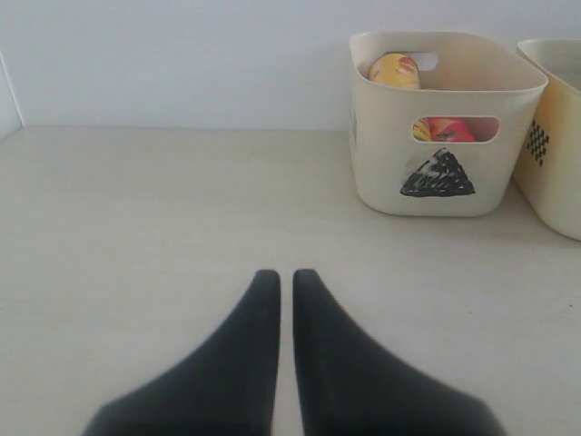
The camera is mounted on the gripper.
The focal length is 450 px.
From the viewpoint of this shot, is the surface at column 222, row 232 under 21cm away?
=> nope
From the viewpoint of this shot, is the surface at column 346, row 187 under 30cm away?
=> nope
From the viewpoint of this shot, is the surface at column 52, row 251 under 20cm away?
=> nope
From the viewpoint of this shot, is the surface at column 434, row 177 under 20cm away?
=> nope
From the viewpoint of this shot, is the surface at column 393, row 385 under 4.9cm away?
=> nope
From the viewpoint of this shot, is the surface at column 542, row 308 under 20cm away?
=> nope
